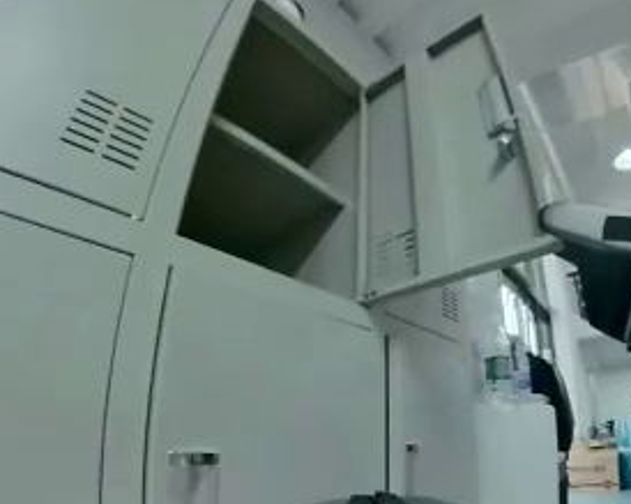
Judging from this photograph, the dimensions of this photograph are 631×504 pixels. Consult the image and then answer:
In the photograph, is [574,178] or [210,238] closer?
[210,238]

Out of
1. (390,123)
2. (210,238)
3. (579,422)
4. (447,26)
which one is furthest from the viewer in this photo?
(579,422)

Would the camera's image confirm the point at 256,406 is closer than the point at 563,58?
Yes

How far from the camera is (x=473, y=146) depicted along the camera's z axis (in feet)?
1.44

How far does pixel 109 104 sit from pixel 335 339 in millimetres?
329

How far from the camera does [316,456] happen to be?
315 mm

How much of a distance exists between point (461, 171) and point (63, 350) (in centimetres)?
46.3

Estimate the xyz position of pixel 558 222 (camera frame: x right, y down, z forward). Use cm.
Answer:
(19.1, -3.1, 24.1)

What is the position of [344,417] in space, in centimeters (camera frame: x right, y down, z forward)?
(3.0, 18.5, 35.9)

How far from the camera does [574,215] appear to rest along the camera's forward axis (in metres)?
0.23

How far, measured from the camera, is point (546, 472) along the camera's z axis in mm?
712

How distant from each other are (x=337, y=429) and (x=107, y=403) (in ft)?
0.77

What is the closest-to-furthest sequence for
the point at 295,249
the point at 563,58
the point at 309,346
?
1. the point at 309,346
2. the point at 295,249
3. the point at 563,58

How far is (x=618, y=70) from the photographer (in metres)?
3.23

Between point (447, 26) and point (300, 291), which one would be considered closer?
point (300, 291)

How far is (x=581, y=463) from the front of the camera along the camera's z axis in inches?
106.04

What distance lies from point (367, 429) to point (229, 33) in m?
0.53

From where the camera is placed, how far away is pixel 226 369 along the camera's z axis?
290 millimetres

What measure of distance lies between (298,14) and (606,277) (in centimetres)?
64.4

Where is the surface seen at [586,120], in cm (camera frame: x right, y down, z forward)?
(365.1, -201.4, 400.6)

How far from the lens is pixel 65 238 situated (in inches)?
9.42

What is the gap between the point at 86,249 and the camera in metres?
0.25

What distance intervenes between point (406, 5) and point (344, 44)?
365 mm
